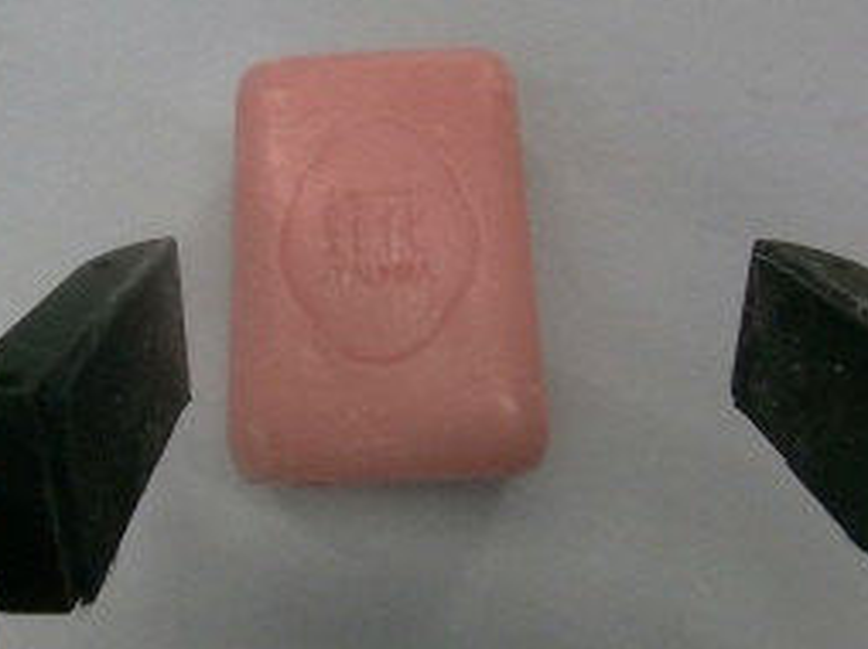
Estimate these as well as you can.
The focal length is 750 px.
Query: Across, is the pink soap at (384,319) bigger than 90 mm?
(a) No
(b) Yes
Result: a
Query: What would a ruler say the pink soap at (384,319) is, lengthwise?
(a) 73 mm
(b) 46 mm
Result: a
